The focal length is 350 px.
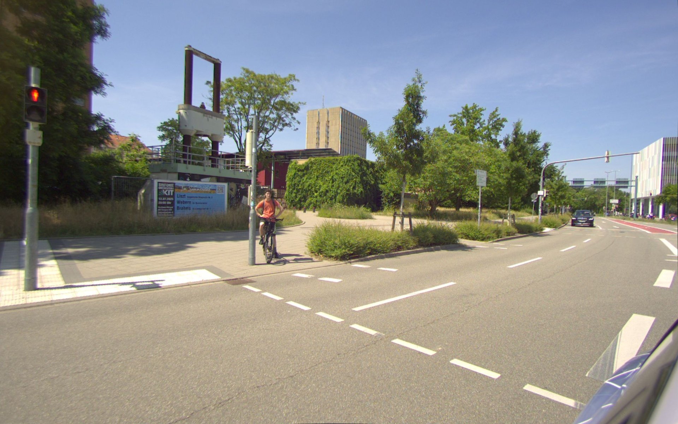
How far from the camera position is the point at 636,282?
7.34 m

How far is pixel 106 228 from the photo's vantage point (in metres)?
11.9

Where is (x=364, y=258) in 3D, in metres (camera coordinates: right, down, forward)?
(0.83, 1.37, 9.88)

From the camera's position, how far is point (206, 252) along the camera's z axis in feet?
31.3

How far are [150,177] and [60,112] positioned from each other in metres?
4.00

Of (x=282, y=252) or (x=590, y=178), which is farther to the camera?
(x=590, y=178)

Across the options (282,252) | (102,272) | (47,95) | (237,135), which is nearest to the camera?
(47,95)

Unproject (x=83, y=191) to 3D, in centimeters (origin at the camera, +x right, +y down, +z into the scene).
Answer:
(-1502, -95, 2100)

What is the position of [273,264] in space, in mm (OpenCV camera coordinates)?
(-1509, 1328, 8614)

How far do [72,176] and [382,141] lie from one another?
58.2 ft

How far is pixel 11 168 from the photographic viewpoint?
54.6 ft

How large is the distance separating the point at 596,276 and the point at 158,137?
46681 millimetres

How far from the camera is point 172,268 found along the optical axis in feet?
25.1

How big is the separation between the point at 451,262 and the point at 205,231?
8.96 m

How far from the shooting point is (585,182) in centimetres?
6591

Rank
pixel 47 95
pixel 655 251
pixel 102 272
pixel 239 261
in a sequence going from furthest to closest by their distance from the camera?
1. pixel 655 251
2. pixel 239 261
3. pixel 102 272
4. pixel 47 95

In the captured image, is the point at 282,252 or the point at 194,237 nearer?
the point at 282,252

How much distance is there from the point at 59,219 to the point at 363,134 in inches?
409

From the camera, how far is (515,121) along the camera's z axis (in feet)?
69.7

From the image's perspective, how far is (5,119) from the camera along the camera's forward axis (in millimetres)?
11111

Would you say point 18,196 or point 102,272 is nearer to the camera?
point 102,272

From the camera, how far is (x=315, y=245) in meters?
10.5

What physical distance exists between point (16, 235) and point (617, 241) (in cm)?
2452
